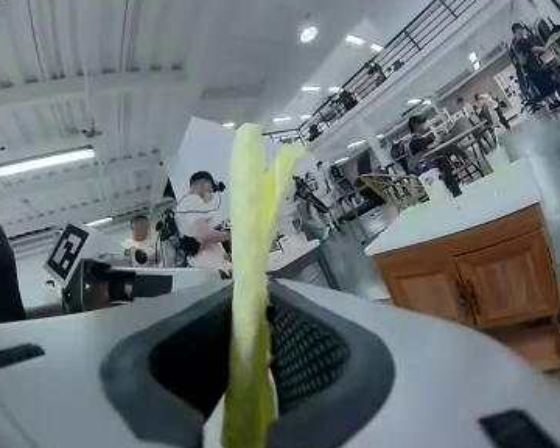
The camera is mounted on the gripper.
farther from camera: point (111, 122) or point (101, 97)?

Point (111, 122)

How far back from the lens is point (150, 162)?

11.4 feet

Give me the range from the camera to point (455, 260).

2.2 feet

So how far away from us is point (56, 139) in this picture?

6.4 feet

Tell me the distance from the viewpoint to point (430, 53).

14.0 feet

Please tell me the depth of point (106, 137) as seen from the camera.

8.1 feet

I need the actual distance from point (455, 260) to point (106, 137), not the on-screen one.

11.7 feet

What's the as-the-crow-flies distance from point (56, 139) to point (101, 97)?

2.9 feet

